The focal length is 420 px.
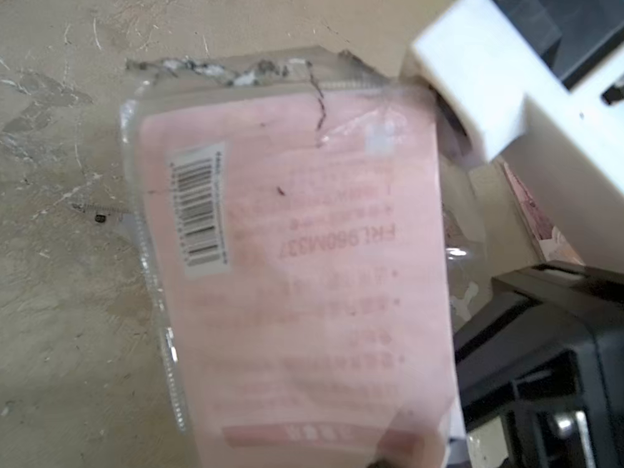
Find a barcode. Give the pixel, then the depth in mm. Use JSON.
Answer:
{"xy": [196, 210], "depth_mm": 92}

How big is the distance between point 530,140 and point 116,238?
0.626 feet

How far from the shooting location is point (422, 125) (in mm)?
85

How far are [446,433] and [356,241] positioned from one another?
0.040m

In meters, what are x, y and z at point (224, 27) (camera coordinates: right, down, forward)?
(-0.059, -0.142, 0.336)

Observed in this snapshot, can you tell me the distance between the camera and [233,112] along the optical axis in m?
0.092

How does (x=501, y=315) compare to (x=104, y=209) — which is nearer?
(x=501, y=315)

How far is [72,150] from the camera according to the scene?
0.790ft

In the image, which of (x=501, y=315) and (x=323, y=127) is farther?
(x=501, y=315)

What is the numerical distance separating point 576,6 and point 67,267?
21.1 cm

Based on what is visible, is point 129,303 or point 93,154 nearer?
point 129,303

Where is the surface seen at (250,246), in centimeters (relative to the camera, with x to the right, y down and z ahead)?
(-1.1, 0.3, 8.9)

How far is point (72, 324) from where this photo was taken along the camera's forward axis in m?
0.196

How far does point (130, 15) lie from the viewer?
1.024ft

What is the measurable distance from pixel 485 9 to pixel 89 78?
0.244m

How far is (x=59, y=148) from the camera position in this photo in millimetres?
240

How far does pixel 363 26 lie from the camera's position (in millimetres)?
402

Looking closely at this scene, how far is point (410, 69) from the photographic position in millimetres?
99
